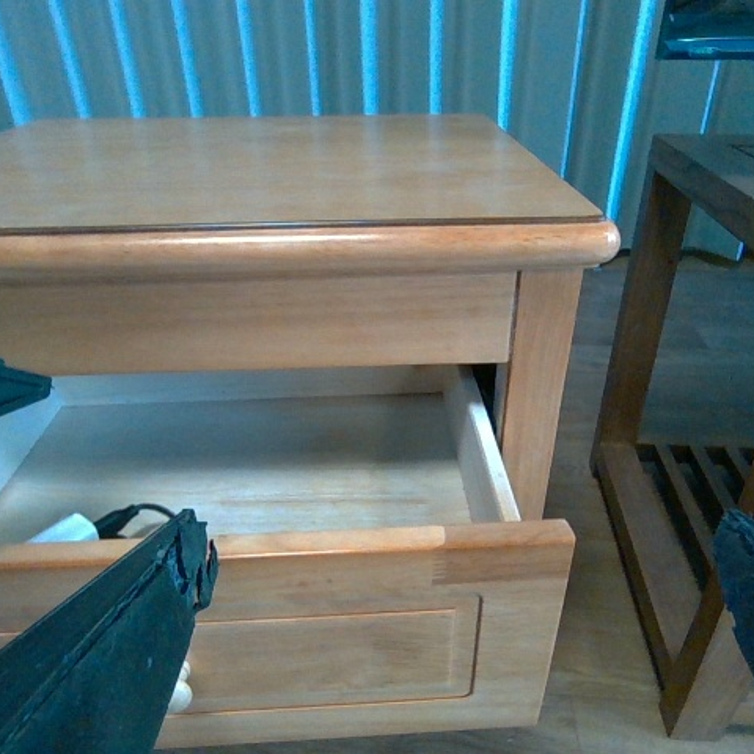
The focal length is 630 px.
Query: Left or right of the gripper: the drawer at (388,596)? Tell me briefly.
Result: To line up with the drawer at (388,596), the gripper must shift left.
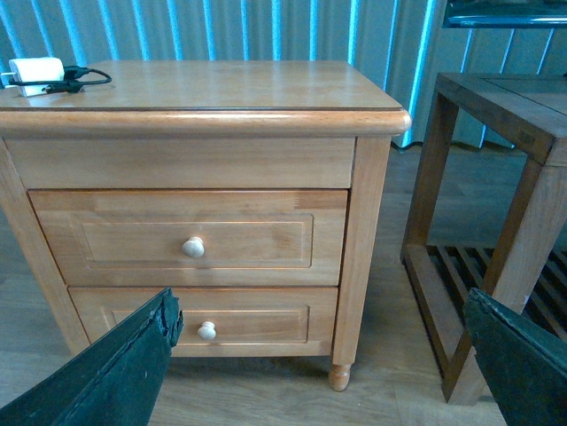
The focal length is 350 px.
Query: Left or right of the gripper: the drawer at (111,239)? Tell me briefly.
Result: To line up with the drawer at (111,239), the gripper must shift left.
